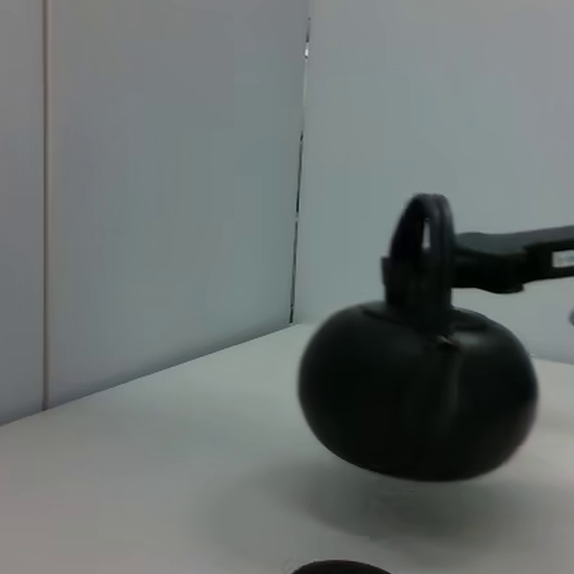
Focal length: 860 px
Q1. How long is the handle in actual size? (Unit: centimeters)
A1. 6.2 cm

